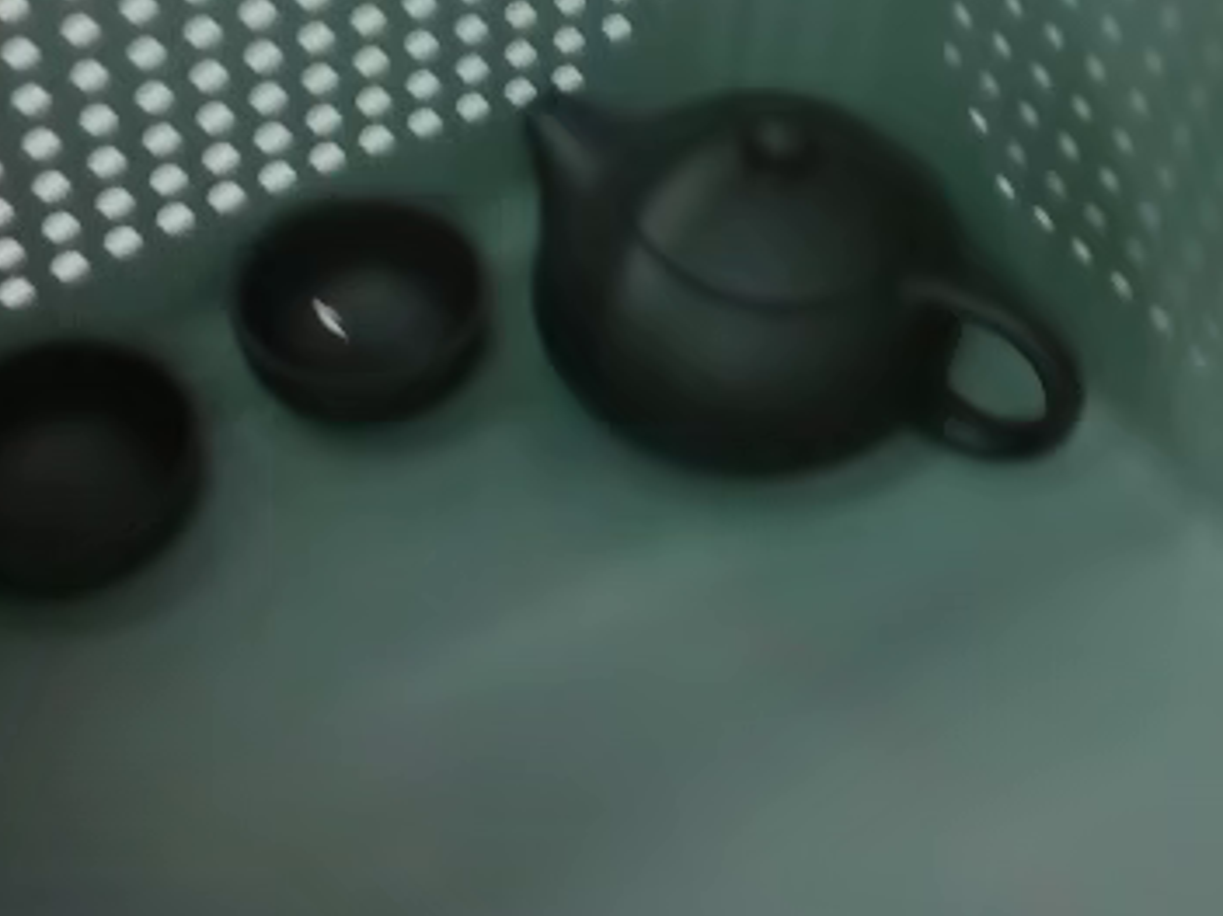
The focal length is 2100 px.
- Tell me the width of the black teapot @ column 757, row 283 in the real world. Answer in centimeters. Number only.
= 8.6
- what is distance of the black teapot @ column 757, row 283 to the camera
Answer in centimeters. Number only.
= 36.7
